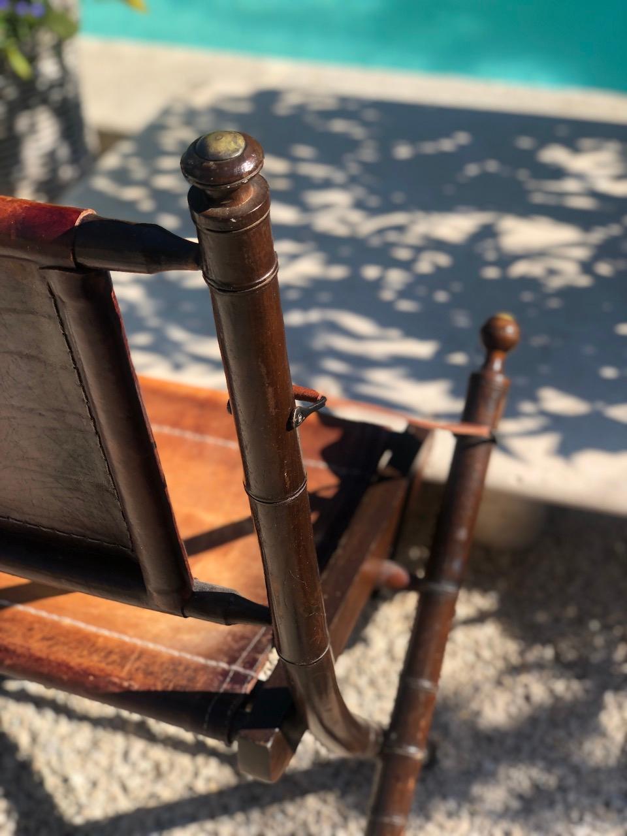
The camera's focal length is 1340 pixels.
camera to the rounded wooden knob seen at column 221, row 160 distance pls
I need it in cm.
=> 66.8 centimeters.
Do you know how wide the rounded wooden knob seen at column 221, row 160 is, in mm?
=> 42 millimeters.
